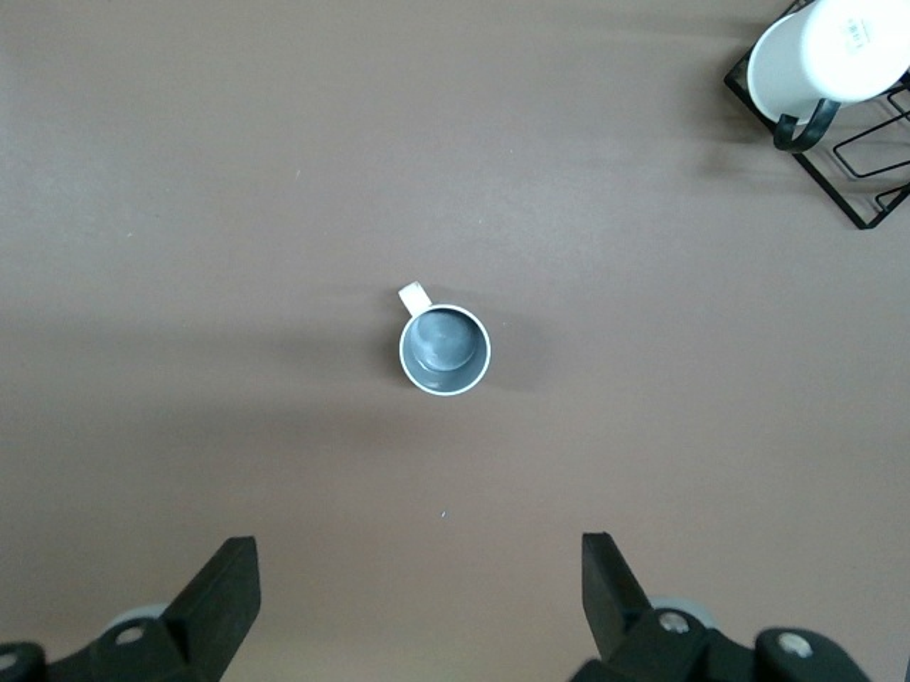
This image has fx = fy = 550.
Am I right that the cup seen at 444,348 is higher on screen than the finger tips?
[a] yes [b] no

[a] yes

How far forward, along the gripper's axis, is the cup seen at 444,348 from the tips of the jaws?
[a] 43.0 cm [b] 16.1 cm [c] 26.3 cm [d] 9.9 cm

[a] 43.0 cm

